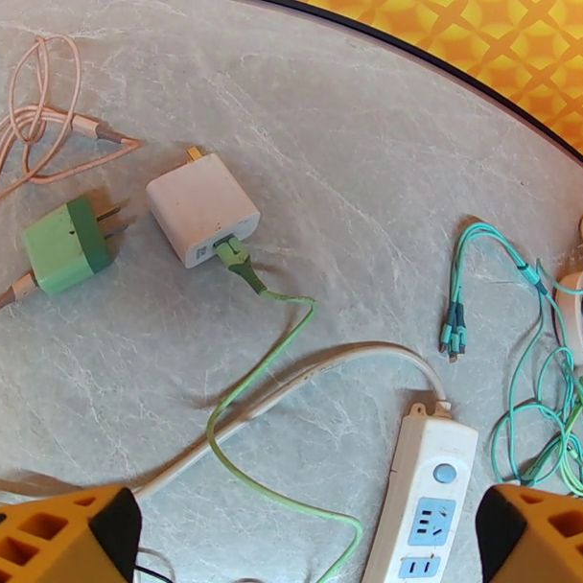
Prompt: Of the gripper's left or right sides in the wrist camera view, which one lacks the green adapter?
A) right
B) left
Response: A

Prompt: Would the white charger survive a crop that discards everything to the right of the gripper?
A) yes
B) no
Response: A

Prompt: To crop away whatever lies beyond the white charger, on the side opposite the green adapter, which edge of the image would you trim, left or right?
A) right
B) left
Response: A

